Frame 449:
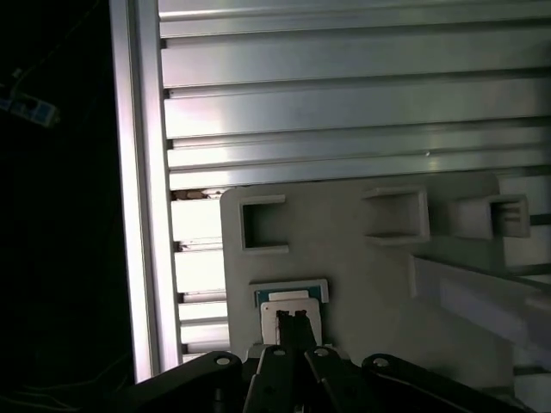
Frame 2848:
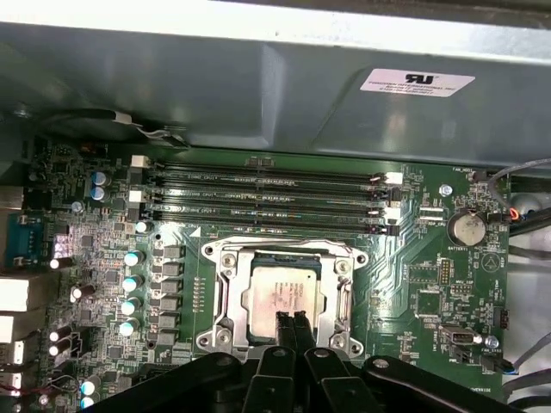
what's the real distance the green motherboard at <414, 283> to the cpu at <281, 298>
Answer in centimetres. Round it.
9 centimeters or so.

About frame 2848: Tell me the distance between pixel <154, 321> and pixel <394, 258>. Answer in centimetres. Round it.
Just about 16 centimeters.

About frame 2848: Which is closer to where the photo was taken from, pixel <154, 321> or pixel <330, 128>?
Should be pixel <330, 128>.

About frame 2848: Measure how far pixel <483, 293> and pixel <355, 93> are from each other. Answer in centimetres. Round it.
Somewhere around 18 centimeters.

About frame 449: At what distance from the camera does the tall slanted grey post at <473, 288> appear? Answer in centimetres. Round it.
Roughly 19 centimeters.

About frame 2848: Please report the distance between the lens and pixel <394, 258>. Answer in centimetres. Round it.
22 centimeters, roughly.

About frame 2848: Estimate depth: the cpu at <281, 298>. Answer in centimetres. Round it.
Maybe 21 centimeters.

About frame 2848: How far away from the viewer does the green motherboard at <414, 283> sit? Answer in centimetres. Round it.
That's 22 centimeters.

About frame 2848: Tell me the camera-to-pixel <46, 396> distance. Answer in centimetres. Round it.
I'd estimate 20 centimeters.

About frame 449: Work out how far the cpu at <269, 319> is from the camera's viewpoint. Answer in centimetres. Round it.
Somewhere near 24 centimeters.

